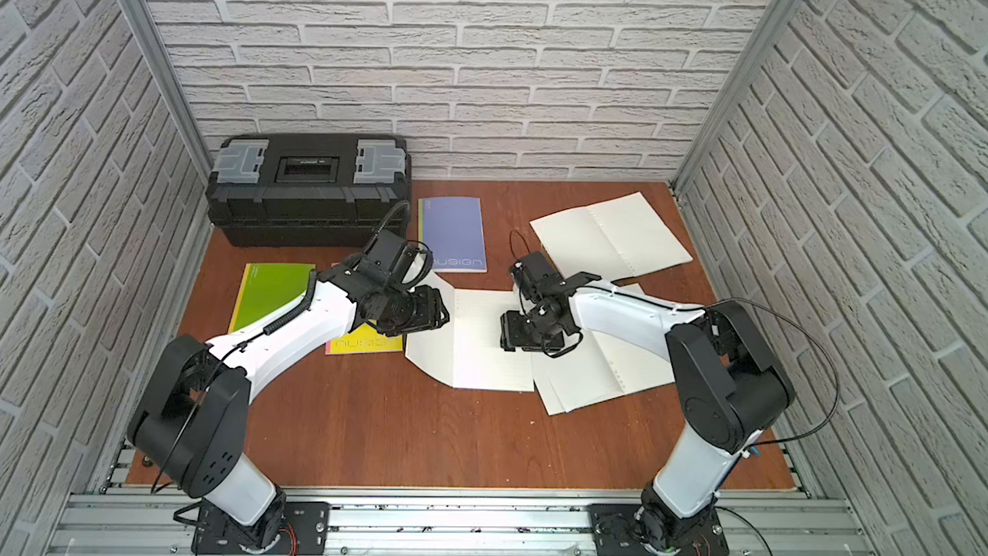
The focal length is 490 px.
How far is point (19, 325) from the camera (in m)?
0.672
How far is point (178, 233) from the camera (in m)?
1.124
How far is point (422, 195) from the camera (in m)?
1.197
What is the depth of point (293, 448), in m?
0.836
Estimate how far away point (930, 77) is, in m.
0.648
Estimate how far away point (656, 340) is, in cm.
55.0
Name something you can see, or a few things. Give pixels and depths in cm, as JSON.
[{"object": "black plastic toolbox", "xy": [271, 189], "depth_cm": 97.2}, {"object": "aluminium base rail", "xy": [393, 547], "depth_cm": 74.9}]
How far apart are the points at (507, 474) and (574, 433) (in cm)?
14.1
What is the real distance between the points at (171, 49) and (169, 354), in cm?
77.7
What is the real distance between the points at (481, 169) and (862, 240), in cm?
74.1
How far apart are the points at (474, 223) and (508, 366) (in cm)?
35.8
